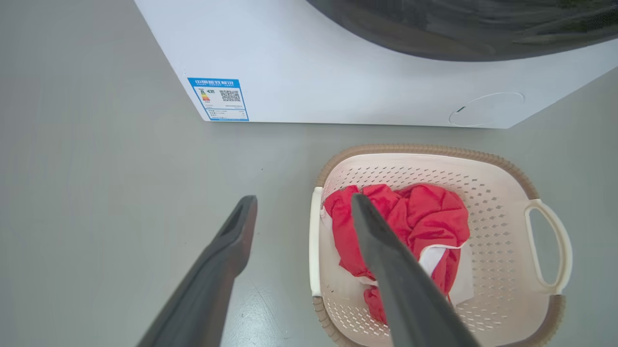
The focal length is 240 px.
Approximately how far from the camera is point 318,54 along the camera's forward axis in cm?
26.5

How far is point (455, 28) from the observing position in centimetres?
19.8

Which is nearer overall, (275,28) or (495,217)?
(275,28)

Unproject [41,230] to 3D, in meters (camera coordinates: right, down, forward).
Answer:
(-0.428, 0.103, 0.361)

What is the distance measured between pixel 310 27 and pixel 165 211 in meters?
0.350

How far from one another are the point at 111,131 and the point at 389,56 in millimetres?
472

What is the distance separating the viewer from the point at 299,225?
39.2 cm

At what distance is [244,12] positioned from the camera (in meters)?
0.214

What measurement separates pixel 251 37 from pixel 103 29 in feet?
1.530

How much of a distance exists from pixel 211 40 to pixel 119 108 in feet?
1.009

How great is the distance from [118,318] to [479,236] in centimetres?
55.8

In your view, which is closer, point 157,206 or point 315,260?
point 315,260

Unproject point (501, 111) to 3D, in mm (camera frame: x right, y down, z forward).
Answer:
(323, -92, 384)

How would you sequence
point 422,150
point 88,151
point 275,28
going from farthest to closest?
1. point 88,151
2. point 422,150
3. point 275,28

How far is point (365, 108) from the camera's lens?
0.380 metres

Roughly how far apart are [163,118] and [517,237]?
0.589 m

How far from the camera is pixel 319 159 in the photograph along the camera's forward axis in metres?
0.426

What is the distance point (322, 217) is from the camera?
374mm

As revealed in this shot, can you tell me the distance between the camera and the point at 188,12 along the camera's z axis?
0.699ft

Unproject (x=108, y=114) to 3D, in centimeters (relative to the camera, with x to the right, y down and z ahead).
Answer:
(-36.3, -9.4, 42.4)

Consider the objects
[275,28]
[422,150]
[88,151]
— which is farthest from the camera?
[88,151]

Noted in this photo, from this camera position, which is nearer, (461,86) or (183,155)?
(461,86)

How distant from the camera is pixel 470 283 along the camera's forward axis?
351 millimetres
